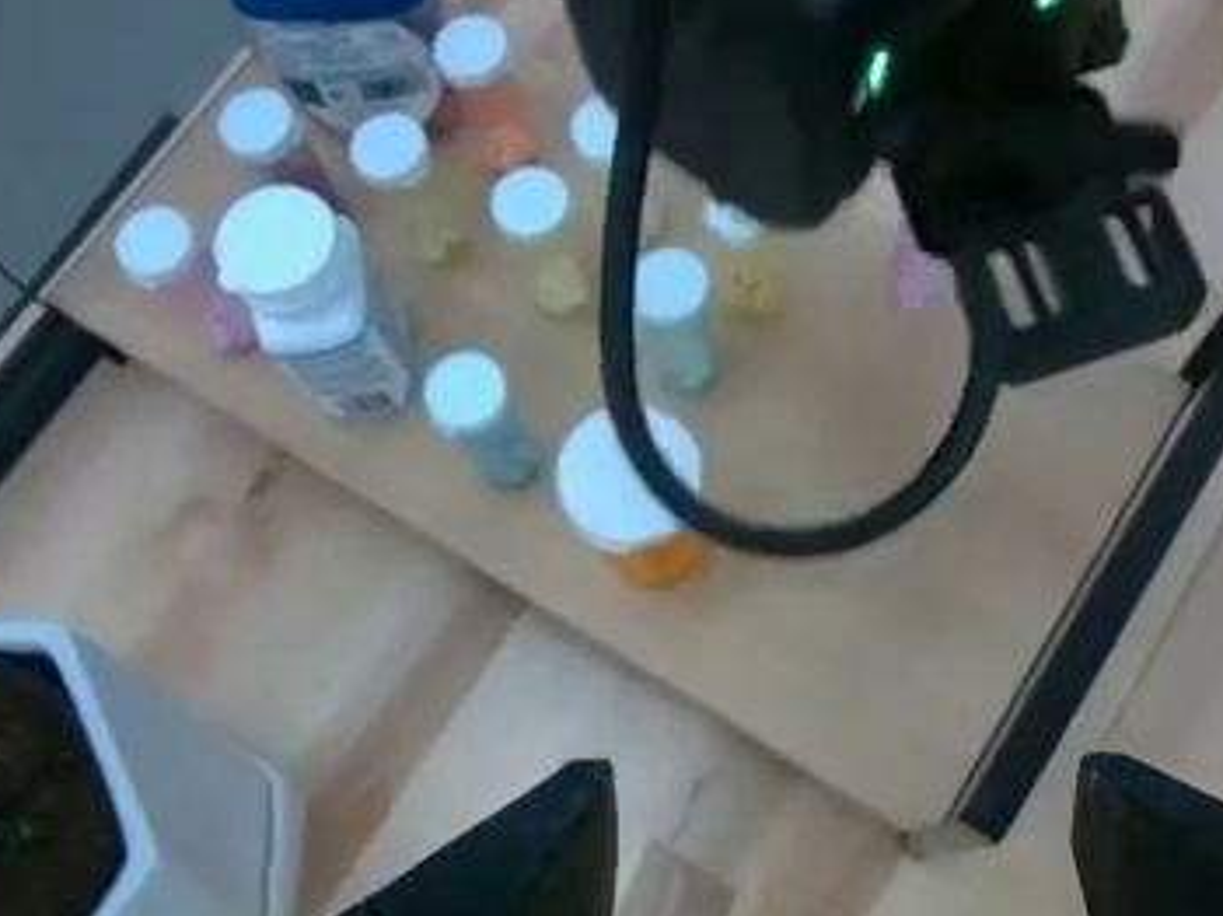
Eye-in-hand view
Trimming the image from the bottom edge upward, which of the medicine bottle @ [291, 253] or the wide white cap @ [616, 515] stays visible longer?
The medicine bottle.
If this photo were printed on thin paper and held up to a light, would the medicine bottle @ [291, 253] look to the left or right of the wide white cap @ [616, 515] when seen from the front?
Left.
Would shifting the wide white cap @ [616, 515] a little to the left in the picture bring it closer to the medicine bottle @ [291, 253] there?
Yes.
